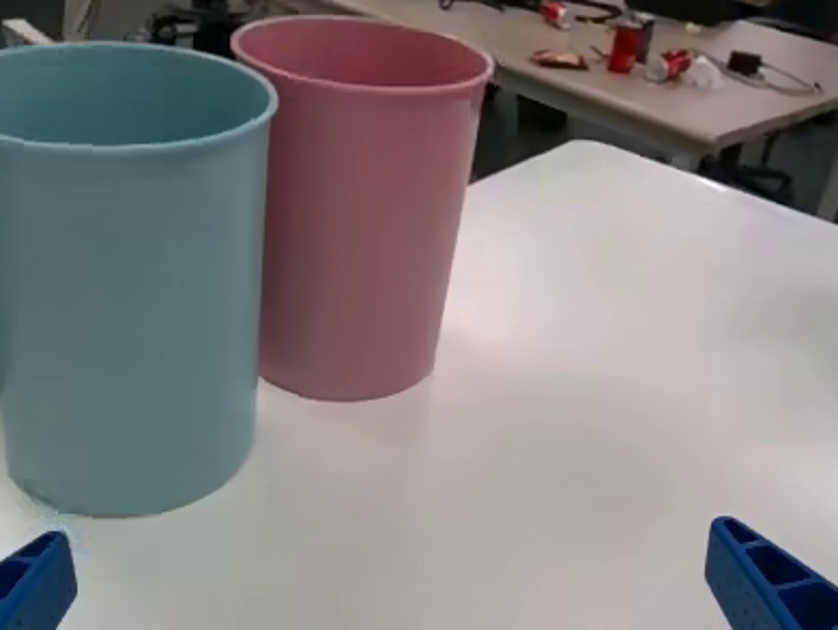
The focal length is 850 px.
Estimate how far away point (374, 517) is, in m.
0.494
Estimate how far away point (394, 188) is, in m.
0.499
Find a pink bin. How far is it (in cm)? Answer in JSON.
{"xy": [370, 158], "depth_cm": 48.4}
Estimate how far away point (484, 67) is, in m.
0.535
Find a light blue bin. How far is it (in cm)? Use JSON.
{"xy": [112, 244], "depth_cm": 37.8}
